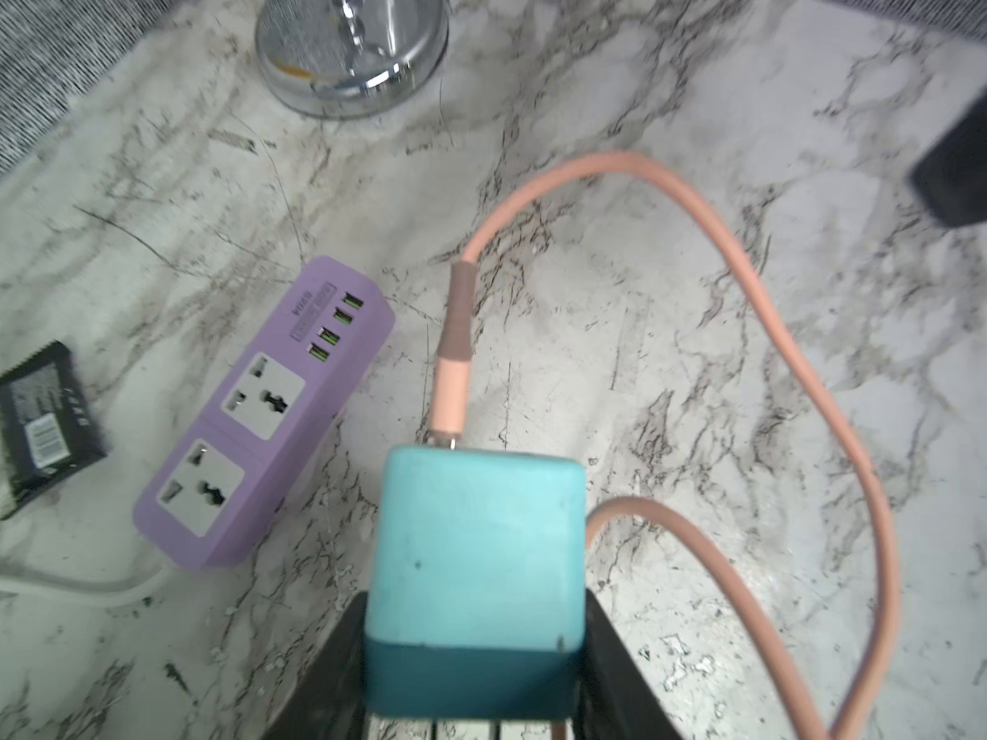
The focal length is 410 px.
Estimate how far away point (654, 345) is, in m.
0.226
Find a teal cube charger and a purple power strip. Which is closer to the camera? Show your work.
Teal cube charger: at (480, 559), depth ≈ 7.4 cm
Purple power strip: at (265, 417), depth ≈ 20.2 cm
Comparison: 7.4 < 20.2
Answer: teal cube charger
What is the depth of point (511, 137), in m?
0.274
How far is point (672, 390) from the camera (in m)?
0.218
